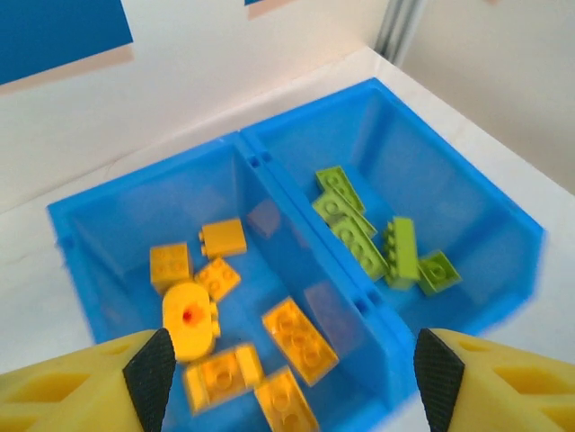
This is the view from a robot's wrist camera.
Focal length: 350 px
In the frame, the divider seen at (292, 211) relative to the bin seen at (145, 188) is on the right.
Moving the orange-yellow legos seen at (296, 337) over to the bin seen at (145, 188) requires a horizontal shift in the frame to the left.
The translation of the bin seen at (145, 188) that puts it where the lime green legos seen at (359, 236) is, in camera coordinates, is 7.1 inches to the right, 1.6 inches down and 3.3 inches forward.
Toward the bin seen at (145, 188), the orange-yellow legos seen at (296, 337) must move in the image in this vertical direction: up.
Considering only the image's vertical axis, the way the divider seen at (292, 211) lies from the orange-yellow legos seen at (296, 337) is up.
